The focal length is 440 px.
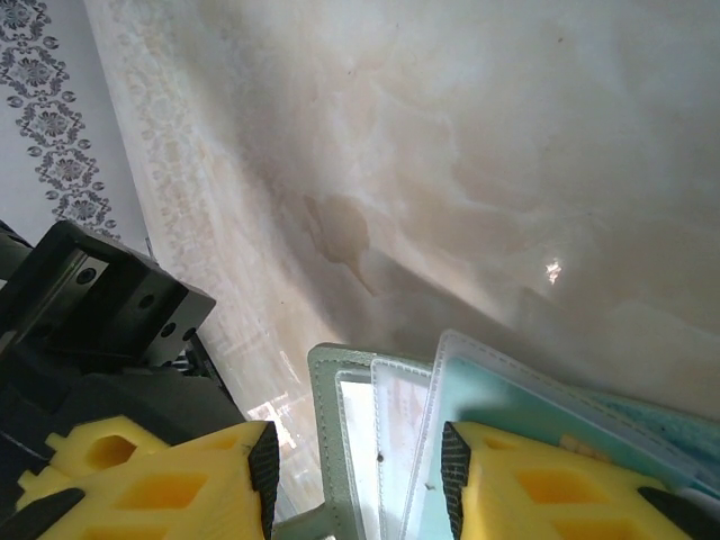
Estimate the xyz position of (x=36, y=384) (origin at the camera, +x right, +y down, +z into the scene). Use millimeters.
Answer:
(-84, 28, 114)

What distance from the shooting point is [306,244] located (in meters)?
0.168

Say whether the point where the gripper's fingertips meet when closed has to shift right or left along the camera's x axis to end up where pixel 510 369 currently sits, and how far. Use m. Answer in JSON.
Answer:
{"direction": "right", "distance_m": 0.027}

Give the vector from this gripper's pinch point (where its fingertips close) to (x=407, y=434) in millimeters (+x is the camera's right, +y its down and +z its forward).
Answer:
(10, 2, 10)

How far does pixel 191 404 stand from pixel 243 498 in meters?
0.070

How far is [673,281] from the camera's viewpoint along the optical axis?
62mm

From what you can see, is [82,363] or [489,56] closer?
[489,56]

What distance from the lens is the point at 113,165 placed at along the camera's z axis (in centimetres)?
60.2

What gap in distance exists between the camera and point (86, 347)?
0.137 m

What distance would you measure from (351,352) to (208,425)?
0.050 metres

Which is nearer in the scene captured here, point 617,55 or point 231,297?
point 617,55

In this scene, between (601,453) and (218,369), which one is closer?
(601,453)

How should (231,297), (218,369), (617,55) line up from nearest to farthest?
(617,55) < (231,297) < (218,369)

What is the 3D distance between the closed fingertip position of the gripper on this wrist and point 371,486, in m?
0.031

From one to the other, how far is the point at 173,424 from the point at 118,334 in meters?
0.049

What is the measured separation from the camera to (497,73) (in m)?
0.076

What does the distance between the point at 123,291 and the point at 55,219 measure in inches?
22.63

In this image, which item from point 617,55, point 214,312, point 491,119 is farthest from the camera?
point 214,312

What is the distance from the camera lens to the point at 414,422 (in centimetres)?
10.1

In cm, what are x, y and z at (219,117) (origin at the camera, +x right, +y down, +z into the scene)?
(-6.6, -7.4, 20.8)

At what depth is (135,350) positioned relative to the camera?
0.158 meters

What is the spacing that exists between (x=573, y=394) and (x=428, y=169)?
0.054m

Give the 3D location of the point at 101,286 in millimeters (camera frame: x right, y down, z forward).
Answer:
(-84, 4, 142)

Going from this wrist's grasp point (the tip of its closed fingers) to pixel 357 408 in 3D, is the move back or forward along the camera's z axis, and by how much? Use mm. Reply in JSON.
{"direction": "forward", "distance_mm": 18}

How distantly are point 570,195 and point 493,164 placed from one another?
0.017 metres

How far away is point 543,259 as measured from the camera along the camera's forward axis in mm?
79

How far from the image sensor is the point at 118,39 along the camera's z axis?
371 mm
